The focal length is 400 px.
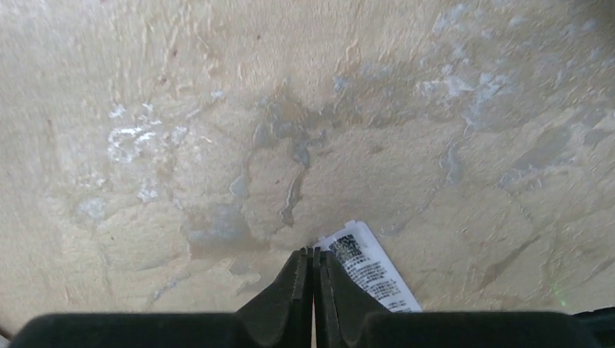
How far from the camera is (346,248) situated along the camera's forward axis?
0.16 m

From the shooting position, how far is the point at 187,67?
0.12 metres

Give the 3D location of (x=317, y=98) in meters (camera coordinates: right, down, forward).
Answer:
(0.003, -0.025, 0.131)

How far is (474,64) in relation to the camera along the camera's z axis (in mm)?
129

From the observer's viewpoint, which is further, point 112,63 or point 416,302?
point 416,302

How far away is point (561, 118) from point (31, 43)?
17.3cm

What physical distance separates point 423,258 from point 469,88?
72 mm

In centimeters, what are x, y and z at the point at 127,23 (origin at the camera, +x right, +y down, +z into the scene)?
(-5.2, -4.3, 11.7)

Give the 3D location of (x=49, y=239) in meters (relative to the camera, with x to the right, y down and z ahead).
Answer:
(-0.096, 0.024, 0.149)

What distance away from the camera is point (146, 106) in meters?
0.13

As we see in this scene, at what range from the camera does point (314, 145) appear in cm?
13.9

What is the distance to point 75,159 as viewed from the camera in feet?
0.44

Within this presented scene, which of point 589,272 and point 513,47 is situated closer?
point 513,47

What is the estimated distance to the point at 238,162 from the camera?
0.458 feet

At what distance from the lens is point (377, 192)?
14.9 centimetres

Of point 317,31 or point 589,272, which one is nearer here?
point 317,31

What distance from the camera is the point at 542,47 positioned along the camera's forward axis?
12.8 centimetres

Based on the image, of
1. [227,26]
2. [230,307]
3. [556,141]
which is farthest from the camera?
[230,307]

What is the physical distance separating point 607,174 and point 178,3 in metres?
0.17

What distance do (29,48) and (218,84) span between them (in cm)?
5.5

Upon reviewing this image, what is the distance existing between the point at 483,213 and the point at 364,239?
0.05 meters

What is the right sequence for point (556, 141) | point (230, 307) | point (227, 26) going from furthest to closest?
point (230, 307) → point (556, 141) → point (227, 26)
